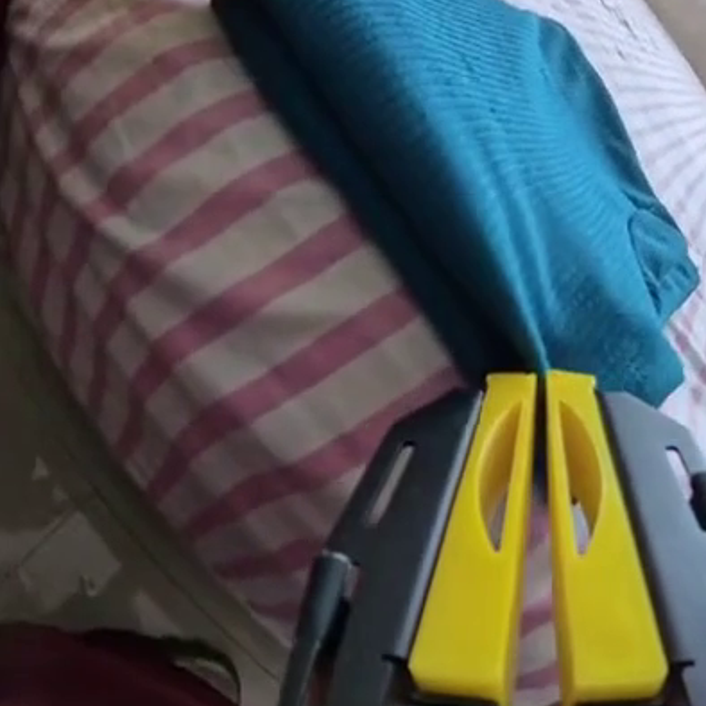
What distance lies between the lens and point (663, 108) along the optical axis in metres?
0.824

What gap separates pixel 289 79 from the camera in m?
0.222

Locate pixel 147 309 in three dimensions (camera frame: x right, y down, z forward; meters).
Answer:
(-0.101, -0.021, 0.246)

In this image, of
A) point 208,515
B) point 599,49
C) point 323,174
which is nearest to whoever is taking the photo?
point 323,174

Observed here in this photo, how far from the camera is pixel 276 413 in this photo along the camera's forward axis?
237 mm

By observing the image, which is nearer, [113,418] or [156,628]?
[113,418]

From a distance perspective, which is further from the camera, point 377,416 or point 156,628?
point 156,628

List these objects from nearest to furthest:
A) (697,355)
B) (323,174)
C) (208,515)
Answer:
(323,174) → (208,515) → (697,355)

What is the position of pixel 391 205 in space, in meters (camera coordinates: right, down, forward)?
(0.014, -0.063, 0.215)

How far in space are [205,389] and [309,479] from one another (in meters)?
0.066

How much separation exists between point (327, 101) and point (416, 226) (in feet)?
0.234

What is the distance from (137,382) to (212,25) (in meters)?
0.187

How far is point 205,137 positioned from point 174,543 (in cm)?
70.3

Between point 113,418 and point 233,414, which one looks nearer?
point 233,414

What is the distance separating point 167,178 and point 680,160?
0.851 m

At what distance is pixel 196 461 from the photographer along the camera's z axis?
287 millimetres

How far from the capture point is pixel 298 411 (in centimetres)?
23.5

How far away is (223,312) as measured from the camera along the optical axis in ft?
0.769

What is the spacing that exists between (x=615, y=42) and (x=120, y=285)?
3.296ft

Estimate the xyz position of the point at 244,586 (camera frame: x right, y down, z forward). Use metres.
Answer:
(-0.093, 0.173, 0.370)

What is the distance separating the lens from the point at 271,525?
0.282 meters

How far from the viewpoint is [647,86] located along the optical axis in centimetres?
80.9

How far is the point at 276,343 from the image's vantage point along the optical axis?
233 millimetres
